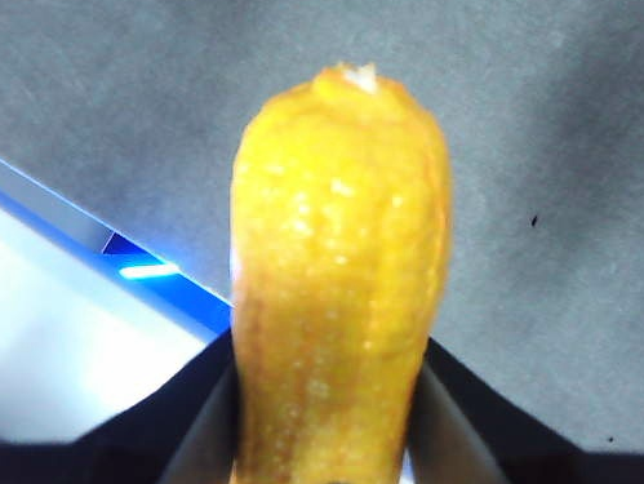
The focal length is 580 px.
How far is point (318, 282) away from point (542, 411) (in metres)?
0.280

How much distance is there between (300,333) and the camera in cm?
9.4

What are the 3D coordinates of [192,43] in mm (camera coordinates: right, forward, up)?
(-74, 332, 114)

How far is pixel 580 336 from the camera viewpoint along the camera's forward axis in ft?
1.045

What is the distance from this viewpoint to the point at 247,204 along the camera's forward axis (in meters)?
0.094

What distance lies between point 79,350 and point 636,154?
1.111 ft

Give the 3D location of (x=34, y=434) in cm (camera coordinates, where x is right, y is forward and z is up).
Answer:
(-17.9, 37.1, -12.0)

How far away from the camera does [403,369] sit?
0.102m

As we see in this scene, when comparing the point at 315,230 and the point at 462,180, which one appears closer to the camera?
the point at 315,230

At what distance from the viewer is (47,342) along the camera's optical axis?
36.5cm

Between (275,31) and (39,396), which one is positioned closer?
(275,31)

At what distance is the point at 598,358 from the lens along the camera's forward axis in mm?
318

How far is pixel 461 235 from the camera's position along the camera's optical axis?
0.322 metres

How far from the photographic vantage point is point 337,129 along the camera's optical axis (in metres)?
0.091

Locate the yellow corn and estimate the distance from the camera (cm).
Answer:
[340,307], 9.2 cm

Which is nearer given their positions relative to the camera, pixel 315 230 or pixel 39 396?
pixel 315 230

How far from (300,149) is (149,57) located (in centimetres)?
28.1

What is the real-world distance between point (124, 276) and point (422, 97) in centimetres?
20.8
